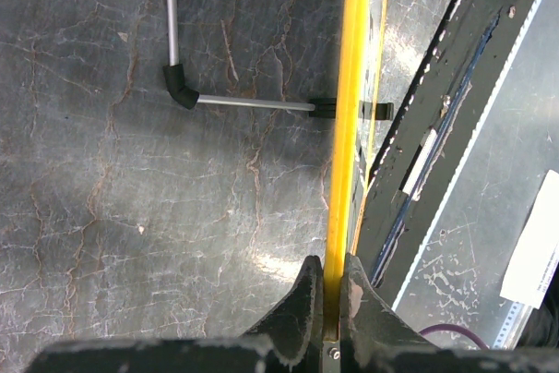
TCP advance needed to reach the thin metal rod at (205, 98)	4.9 inches
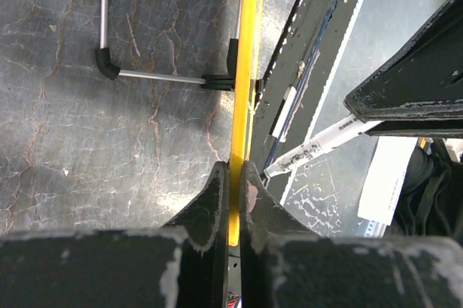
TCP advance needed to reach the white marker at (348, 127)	0.4 inches
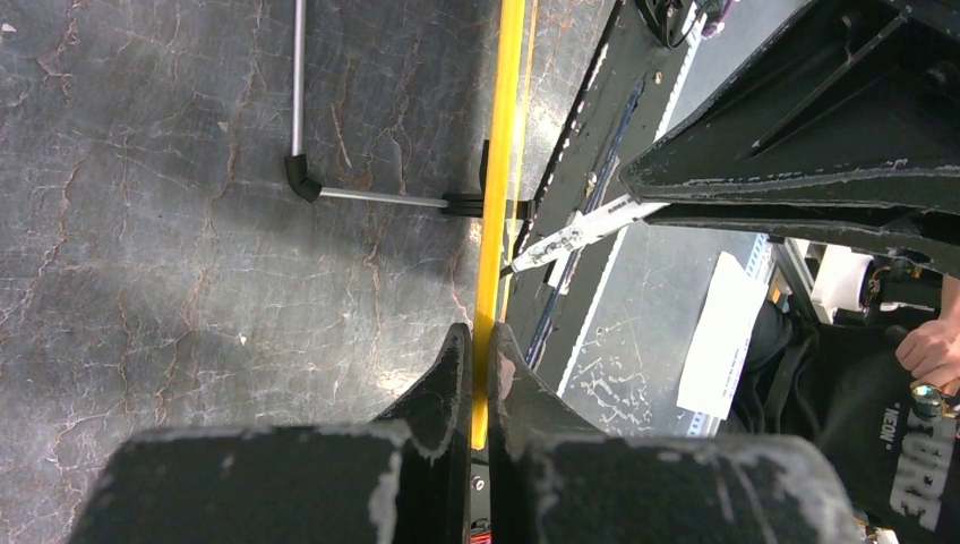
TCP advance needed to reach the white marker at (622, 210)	1.6 inches
